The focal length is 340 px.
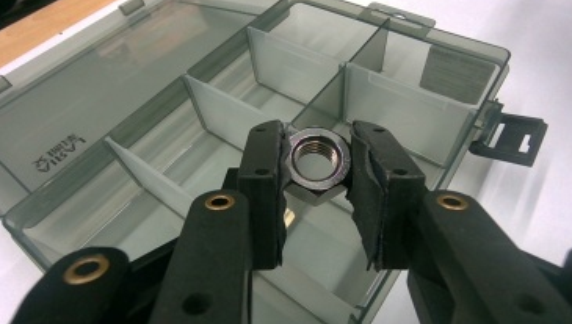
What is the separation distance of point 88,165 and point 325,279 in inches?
4.51

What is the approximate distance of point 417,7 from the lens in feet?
0.87

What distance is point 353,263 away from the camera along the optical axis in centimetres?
14.9

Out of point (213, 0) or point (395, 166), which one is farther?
point (213, 0)

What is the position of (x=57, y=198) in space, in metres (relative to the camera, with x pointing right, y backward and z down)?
(-0.096, -0.144, 0.015)

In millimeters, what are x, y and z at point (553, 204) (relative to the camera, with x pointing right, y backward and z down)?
(128, -158, 20)

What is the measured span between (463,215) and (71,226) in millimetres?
179

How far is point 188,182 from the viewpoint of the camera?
0.598 ft

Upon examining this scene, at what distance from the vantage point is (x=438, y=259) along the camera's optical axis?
6.5 centimetres

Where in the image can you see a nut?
[317,163]

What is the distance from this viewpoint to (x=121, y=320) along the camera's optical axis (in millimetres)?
59

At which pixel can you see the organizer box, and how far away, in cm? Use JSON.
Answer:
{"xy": [151, 124], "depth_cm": 16.9}

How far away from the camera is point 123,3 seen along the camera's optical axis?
28.4 centimetres

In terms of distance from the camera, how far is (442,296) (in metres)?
0.07

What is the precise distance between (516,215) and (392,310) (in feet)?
0.25

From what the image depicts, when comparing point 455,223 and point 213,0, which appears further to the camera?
point 213,0

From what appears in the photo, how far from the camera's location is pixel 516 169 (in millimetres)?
171

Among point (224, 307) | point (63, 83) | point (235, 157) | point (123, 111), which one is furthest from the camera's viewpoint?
point (63, 83)

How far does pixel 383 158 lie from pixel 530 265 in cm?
3.9
